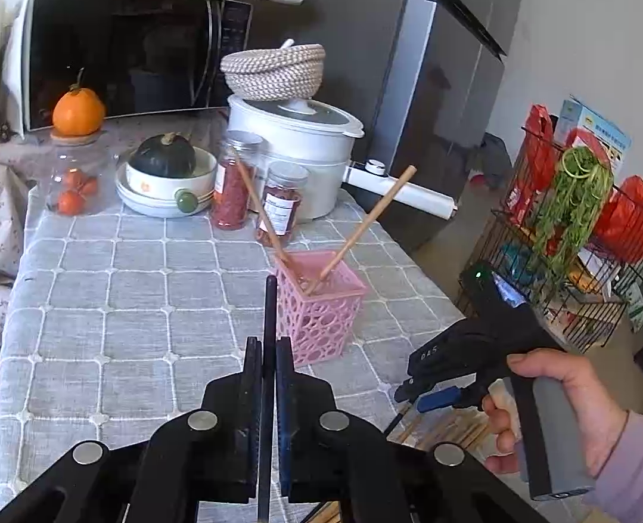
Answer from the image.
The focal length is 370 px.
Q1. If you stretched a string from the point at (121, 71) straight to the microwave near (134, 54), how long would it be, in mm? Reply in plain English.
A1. The 3D distance between the point at (121, 71) and the microwave near (134, 54) comes to 39 mm.

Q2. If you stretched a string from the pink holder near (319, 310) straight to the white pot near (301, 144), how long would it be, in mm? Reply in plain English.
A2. The 3D distance between the pink holder near (319, 310) and the white pot near (301, 144) comes to 299 mm.

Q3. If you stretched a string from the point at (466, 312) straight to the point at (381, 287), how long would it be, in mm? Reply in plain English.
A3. The 3D distance between the point at (466, 312) and the point at (381, 287) comes to 366 mm.

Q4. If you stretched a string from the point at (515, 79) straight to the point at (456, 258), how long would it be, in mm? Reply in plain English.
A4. The 3D distance between the point at (515, 79) and the point at (456, 258) comes to 1948 mm.

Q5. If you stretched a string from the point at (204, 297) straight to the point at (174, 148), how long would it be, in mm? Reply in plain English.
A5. The 3D distance between the point at (204, 297) and the point at (174, 148) comes to 258 mm.

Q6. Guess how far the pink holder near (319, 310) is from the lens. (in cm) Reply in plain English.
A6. The distance from the camera to the pink holder near (319, 310) is 33.9 cm.

